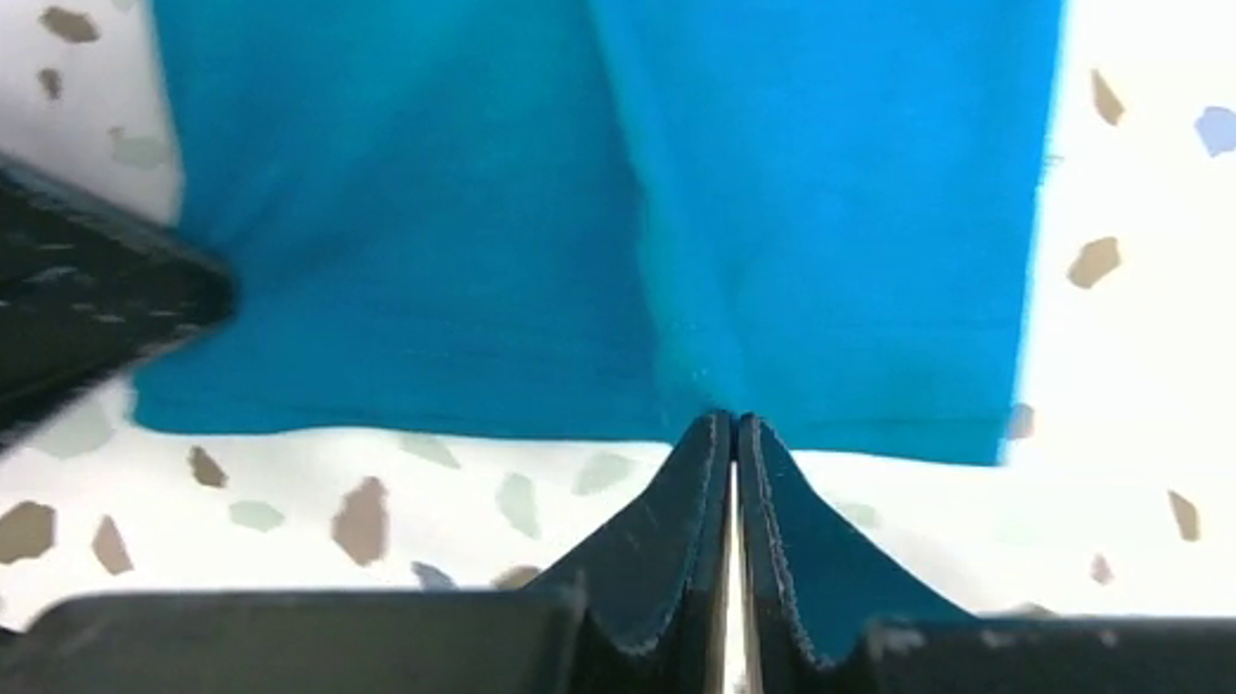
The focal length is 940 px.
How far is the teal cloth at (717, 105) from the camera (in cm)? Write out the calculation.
True size ~ 18.9 cm
Opposite edges: (171, 105), (1047, 105)
Size in pixels = 1047 - 171 = 876 px
Depth = focal length * true size / size in pixels = 940 * 18.9 / 876 = 20.3 cm
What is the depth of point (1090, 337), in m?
0.222
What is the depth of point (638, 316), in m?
0.207
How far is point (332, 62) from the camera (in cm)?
19.3
